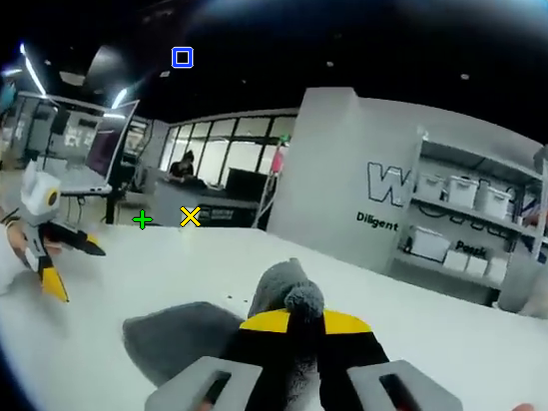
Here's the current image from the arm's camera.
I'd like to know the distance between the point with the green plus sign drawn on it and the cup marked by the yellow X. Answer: I get 3.28m.
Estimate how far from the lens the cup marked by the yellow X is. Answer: About 0.72m.
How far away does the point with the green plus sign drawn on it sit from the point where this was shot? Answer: Around 3.26m.
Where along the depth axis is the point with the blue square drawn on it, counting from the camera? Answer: Close to 2.59m.
